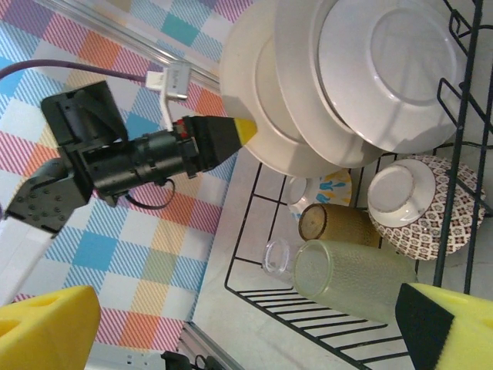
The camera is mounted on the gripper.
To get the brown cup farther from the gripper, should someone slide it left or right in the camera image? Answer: right
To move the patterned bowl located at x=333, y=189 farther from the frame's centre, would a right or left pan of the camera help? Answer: left
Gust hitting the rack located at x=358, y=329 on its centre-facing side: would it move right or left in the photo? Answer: right
